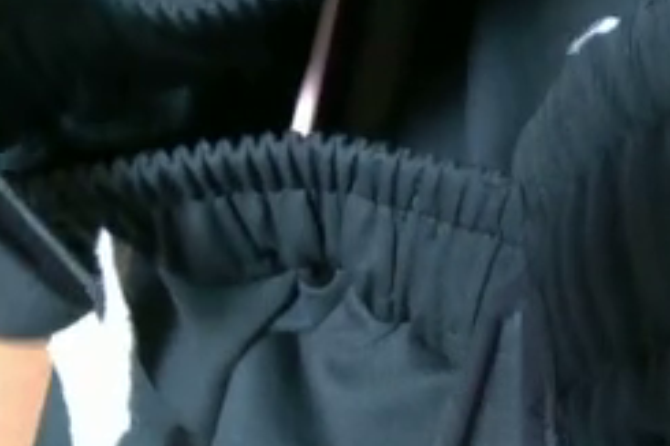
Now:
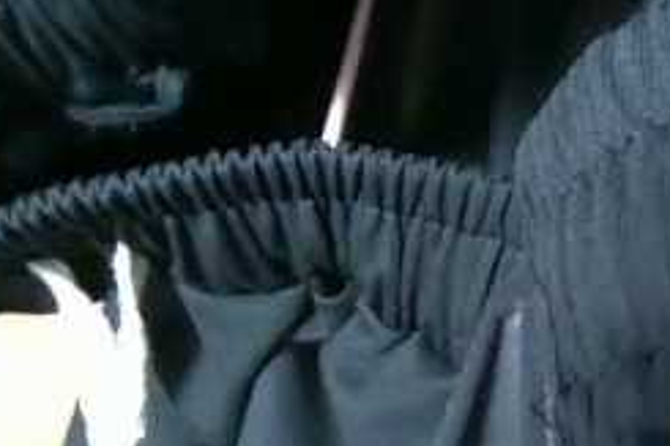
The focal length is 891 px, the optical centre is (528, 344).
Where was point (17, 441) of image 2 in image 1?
out of view
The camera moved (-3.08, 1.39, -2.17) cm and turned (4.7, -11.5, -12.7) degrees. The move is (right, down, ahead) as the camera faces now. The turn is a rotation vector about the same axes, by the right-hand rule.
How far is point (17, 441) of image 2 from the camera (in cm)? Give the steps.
Same point in image 1: out of view, so can't triangulate
Estimated depth ≈ 125.5 cm
